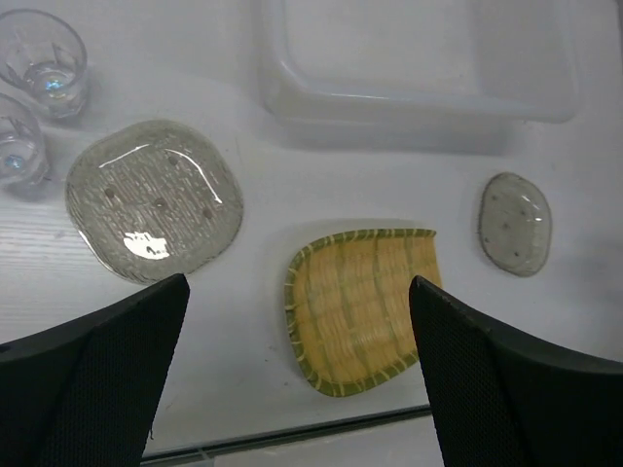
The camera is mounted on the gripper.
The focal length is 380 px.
Euclidean distance to the round translucent greyish plate at (154, 198) from fingertips ... 0.262 metres
the tan plate at (348, 279) left-right relation to gripper ... right
the tan plate at (348, 279) observed depth ... 0.430 metres
